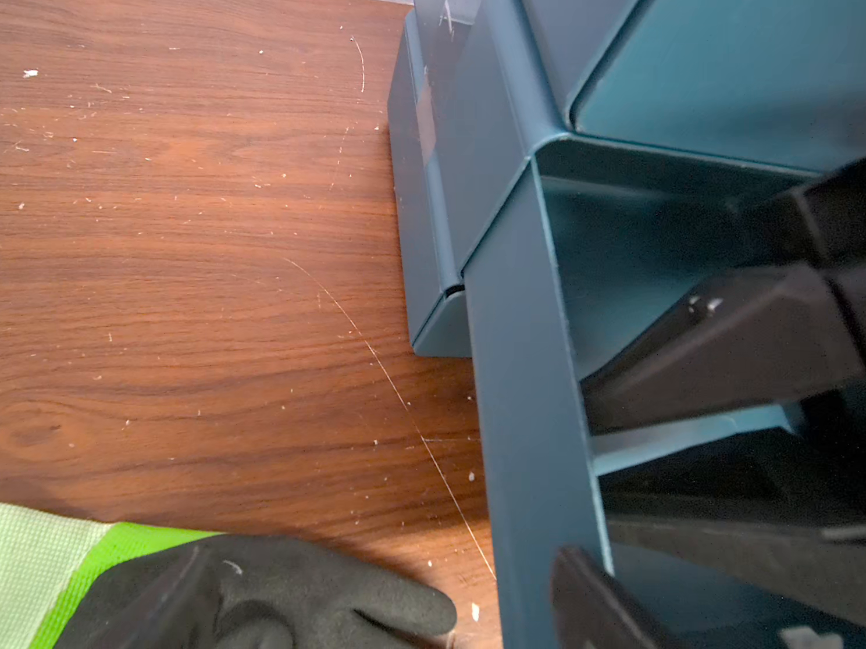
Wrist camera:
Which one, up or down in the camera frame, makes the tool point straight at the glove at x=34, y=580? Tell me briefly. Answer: Down, as the camera sees it.
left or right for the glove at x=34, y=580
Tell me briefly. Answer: Left, as far as I can tell.
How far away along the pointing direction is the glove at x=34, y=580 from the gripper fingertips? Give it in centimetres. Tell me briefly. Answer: Roughly 3.6 centimetres ahead of the tips.
